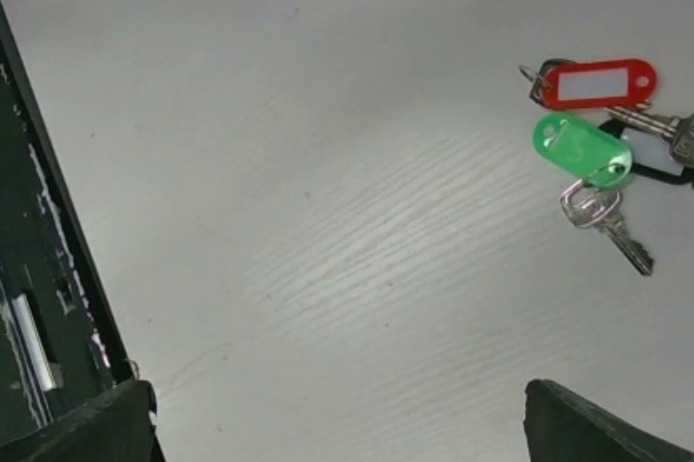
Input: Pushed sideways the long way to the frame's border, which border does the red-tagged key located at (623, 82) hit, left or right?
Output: left
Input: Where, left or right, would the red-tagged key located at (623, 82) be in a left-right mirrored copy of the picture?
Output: left
